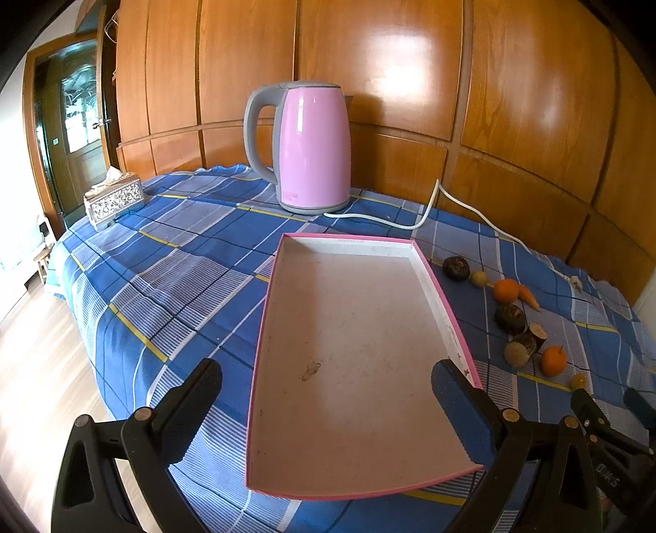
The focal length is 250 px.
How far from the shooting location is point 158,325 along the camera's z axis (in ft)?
0.776

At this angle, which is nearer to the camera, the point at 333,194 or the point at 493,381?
the point at 493,381

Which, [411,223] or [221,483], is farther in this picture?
[411,223]

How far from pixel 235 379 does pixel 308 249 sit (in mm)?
198

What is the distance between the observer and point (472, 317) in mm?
275

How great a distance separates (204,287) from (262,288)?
0.253 feet

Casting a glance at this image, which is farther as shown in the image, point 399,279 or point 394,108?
point 394,108

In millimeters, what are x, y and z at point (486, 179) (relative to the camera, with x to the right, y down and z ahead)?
(340, -225, 421)

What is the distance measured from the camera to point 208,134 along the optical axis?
2.113 ft

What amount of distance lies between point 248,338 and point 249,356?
2.2 centimetres

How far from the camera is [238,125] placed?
0.592 metres

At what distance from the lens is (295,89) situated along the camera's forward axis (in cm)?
30.4

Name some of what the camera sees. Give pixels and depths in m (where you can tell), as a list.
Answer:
- patterned tissue box [115,200]
- pink electric kettle [312,146]: 0.363 m
- shallow pink-rimmed tray [411,247]: 0.333 m

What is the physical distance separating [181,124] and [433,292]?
93.4cm

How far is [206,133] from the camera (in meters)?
0.641

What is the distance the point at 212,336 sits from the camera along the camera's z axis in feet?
0.767

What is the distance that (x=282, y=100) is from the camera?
0.321 meters

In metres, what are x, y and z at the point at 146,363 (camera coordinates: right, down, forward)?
(-0.187, 0.081, 0.204)
